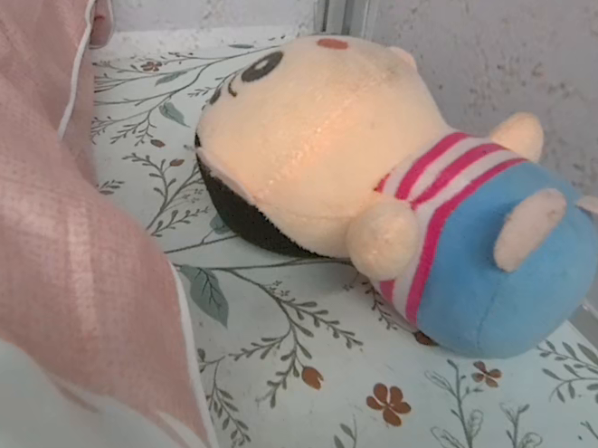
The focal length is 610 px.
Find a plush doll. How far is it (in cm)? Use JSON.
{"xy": [336, 163], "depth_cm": 24.2}
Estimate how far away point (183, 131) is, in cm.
38.4
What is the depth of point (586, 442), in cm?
22.9
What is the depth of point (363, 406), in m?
0.238
